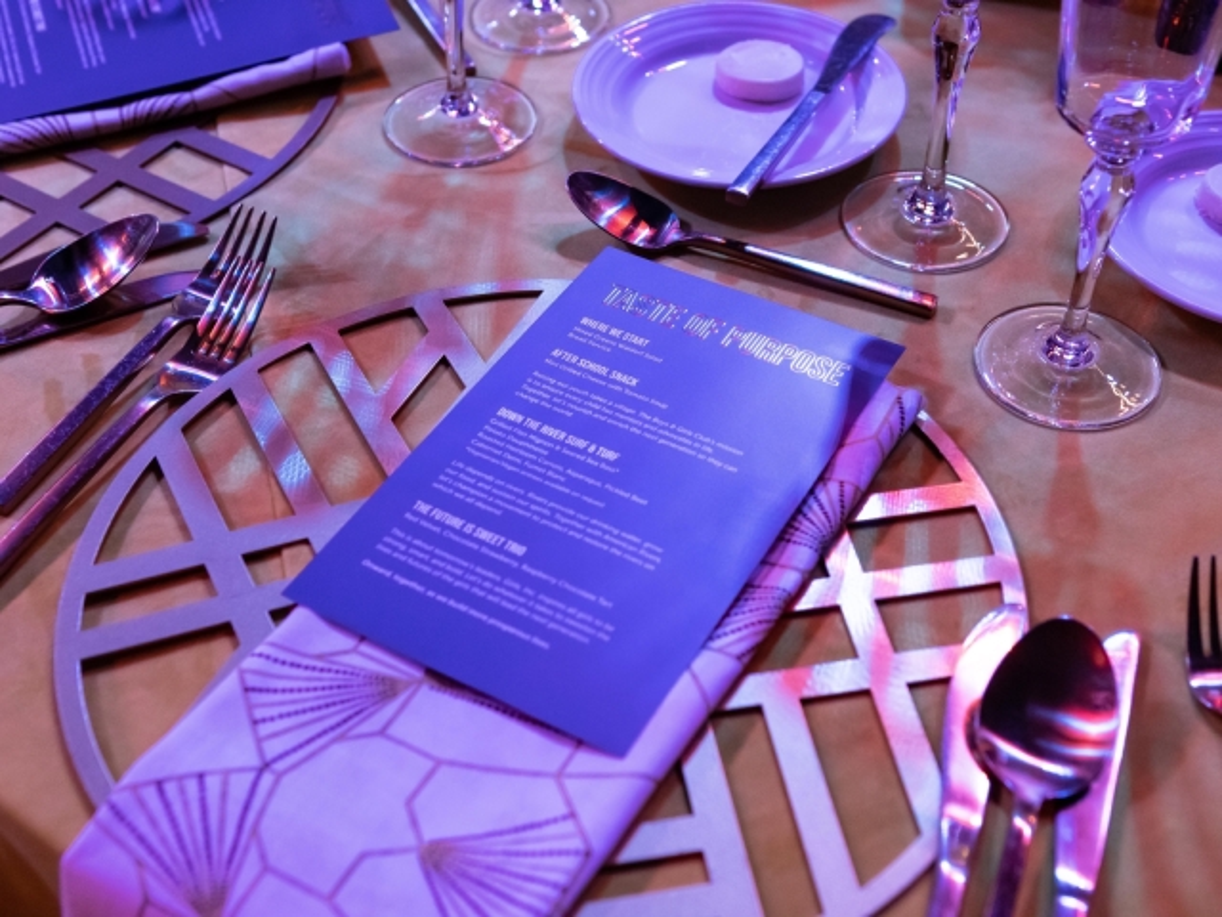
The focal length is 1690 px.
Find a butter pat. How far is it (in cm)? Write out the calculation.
Pixel: (758, 71)
Opposite edges: (716, 69), (800, 73)
Apparent size = sqrt((800 - 716)**2 + (73 - 69)**2) = 84 px
Physical size ~ 4.0 cm
Depth = focal length * physical size / apparent size = 1690 * 4.0 / 84 = 80.5 cm
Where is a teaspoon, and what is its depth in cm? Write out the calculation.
Pixel: (674, 234)
Opposite edges: (571, 195), (934, 310)
Apparent size = sqrt((934 - 571)**2 + (310 - 195)**2) = 381 px
Physical size ~ 16.5 cm
Depth = focal length * physical size / apparent size = 1690 * 16.5 / 381 = 73.2 cm
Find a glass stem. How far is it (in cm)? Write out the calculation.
Pixel: (1091, 255)
Opposite edges: (1066, 367), (1114, 155)
Apparent size = sqrt((1114 - 1066)**2 + (367 - 155)**2) = 217 px
Physical size ~ 8.3 cm
Depth = focal length * physical size / apparent size = 1690 * 8.3 / 217 = 64.6 cm
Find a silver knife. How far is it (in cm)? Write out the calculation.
Pixel: (812, 100)
Opposite edges: (732, 203), (879, 16)
Apparent size = sqrt((879 - 732)**2 + (203 - 16)**2) = 238 px
Physical size ~ 11.2 cm
Depth = focal length * physical size / apparent size = 1690 * 11.2 / 238 = 79.5 cm
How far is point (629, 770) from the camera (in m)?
0.536
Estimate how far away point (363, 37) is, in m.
0.846
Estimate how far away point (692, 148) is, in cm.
77.7
